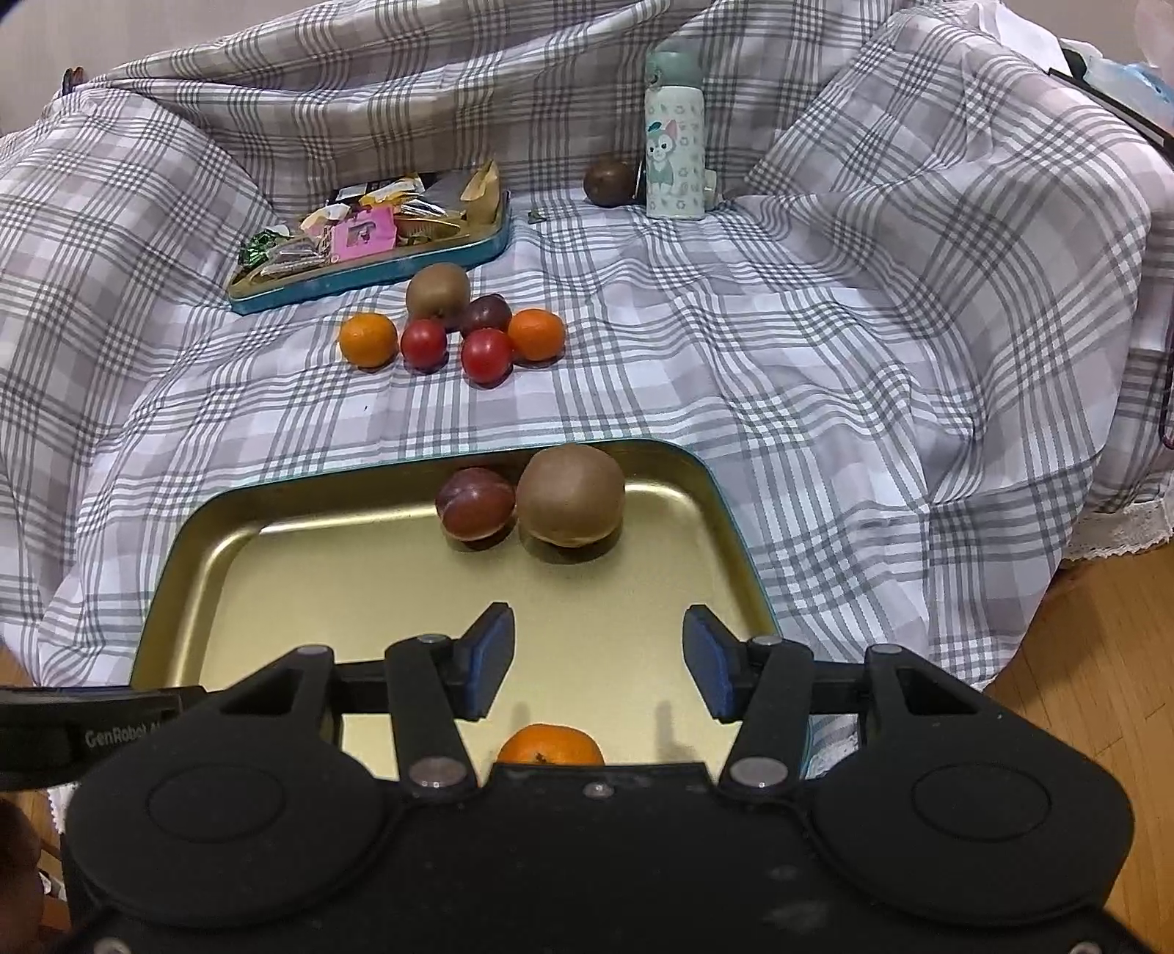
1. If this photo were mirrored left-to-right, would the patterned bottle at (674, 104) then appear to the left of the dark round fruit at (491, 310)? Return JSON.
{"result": "yes"}
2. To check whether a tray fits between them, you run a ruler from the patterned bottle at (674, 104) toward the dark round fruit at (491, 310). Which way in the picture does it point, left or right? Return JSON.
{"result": "left"}
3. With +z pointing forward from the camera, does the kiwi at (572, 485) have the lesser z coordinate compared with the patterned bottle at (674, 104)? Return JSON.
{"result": "yes"}
